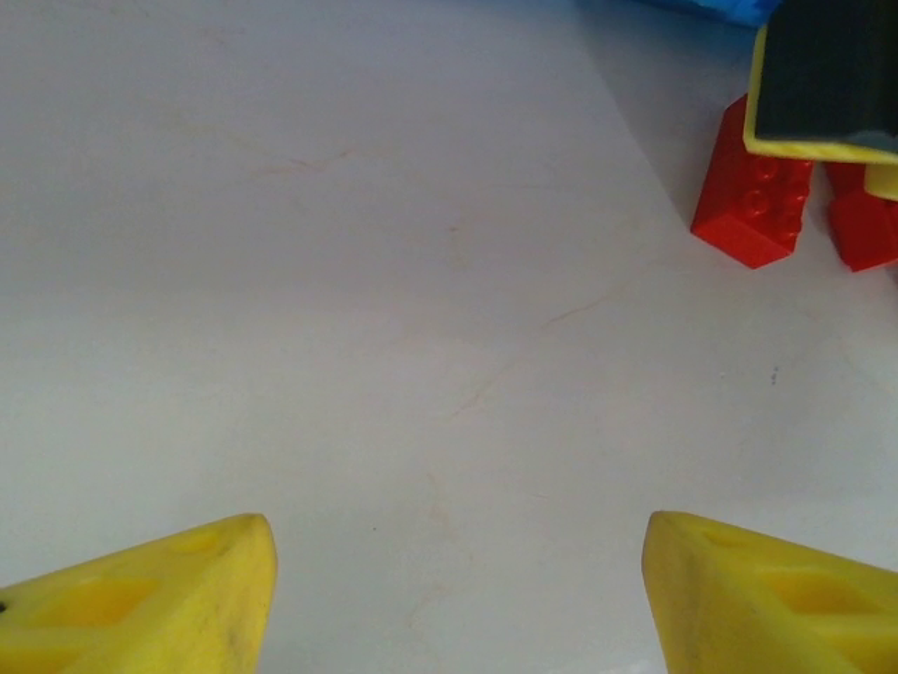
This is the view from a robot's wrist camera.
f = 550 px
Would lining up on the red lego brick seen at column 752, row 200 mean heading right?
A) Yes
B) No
A

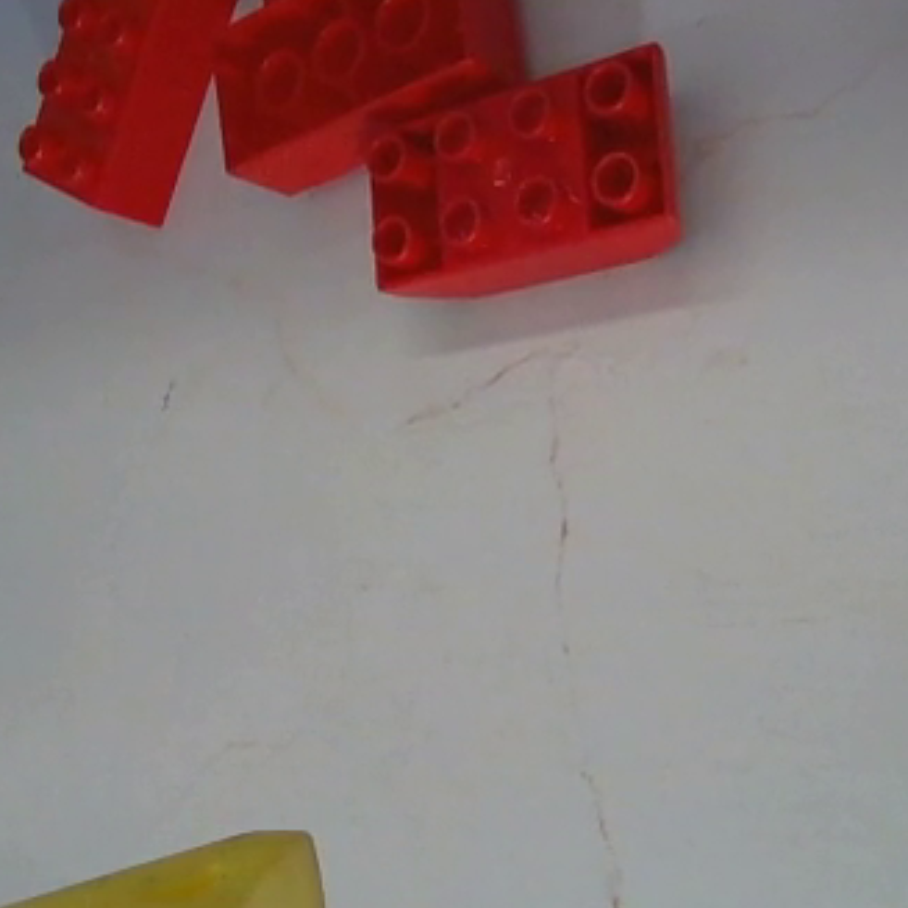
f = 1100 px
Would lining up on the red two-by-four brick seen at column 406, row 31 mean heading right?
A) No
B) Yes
A

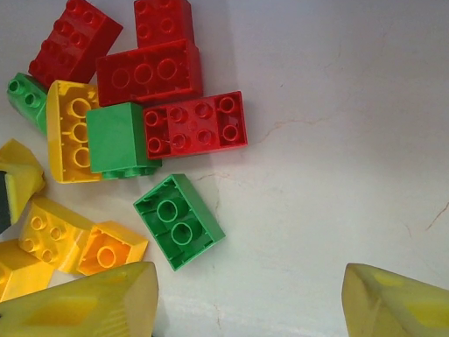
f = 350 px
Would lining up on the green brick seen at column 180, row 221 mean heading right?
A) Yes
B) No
B

